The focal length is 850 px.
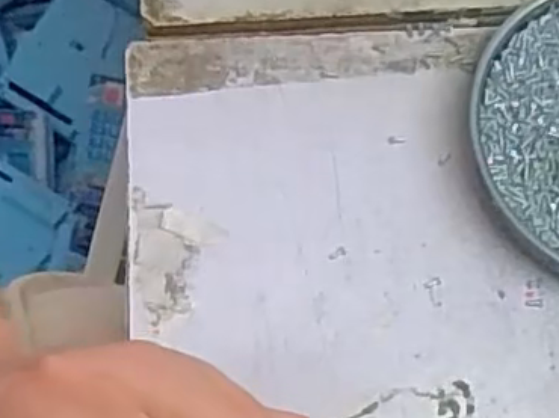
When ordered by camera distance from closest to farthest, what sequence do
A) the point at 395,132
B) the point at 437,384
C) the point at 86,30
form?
1. the point at 437,384
2. the point at 395,132
3. the point at 86,30

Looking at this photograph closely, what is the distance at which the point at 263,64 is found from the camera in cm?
38.1

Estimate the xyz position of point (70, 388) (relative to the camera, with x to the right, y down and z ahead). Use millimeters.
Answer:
(-39, 34, 165)

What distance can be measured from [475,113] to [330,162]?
0.063 metres

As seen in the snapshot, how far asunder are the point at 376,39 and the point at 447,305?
12.4cm

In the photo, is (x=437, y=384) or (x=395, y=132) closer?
(x=437, y=384)

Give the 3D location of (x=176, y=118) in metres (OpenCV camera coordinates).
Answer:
(-0.042, -0.037, 0.374)

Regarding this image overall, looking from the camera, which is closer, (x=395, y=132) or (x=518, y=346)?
(x=518, y=346)

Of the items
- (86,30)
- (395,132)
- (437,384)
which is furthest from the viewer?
(86,30)

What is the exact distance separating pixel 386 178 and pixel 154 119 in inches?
3.94

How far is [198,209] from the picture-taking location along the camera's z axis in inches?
13.98

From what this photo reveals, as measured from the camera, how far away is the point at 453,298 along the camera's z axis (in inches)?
13.27

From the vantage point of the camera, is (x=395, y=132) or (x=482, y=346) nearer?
(x=482, y=346)

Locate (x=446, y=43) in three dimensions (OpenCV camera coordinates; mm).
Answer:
(74, -73, 379)

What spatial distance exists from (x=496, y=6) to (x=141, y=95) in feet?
0.519

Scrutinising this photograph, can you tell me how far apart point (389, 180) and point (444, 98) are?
0.045 m

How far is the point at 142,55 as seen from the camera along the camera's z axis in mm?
385

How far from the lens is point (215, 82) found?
37.9 cm

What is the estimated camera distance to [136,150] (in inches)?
14.49

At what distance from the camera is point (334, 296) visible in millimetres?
341

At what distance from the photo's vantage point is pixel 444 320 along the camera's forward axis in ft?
1.096

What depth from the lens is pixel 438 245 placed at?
1.136ft

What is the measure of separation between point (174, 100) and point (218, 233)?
6.4 centimetres
